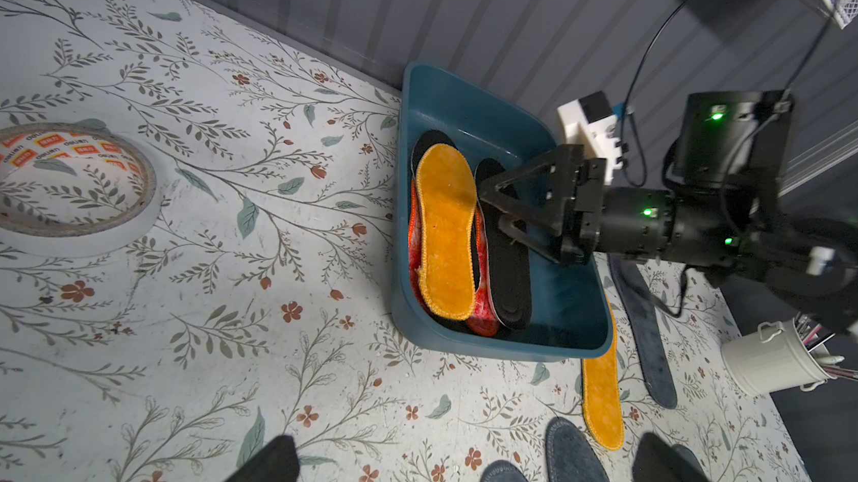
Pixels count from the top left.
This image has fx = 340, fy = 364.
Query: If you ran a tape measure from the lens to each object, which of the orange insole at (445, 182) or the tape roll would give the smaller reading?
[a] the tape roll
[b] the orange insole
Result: a
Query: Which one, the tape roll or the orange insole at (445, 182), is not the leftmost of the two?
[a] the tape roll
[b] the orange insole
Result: b
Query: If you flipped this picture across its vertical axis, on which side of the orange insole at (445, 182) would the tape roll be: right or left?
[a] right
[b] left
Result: a
